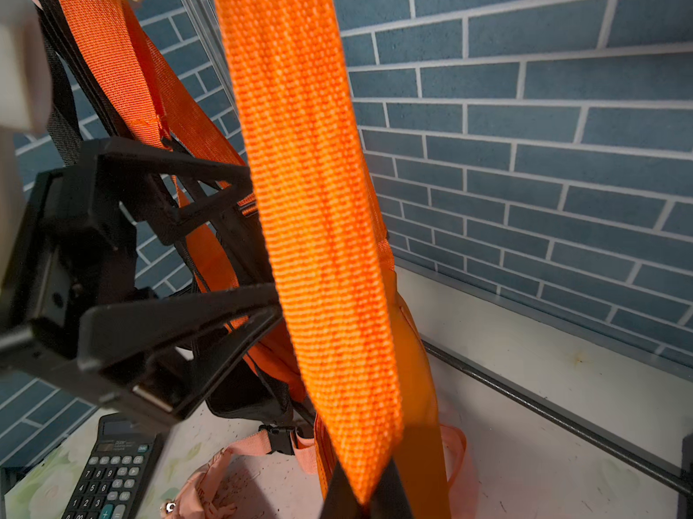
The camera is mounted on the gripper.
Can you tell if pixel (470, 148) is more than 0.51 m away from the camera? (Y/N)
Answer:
N
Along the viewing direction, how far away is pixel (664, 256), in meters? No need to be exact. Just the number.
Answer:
0.32
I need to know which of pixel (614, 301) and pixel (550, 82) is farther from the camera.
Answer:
pixel (614, 301)
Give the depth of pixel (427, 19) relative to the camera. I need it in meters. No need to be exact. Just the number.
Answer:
0.34
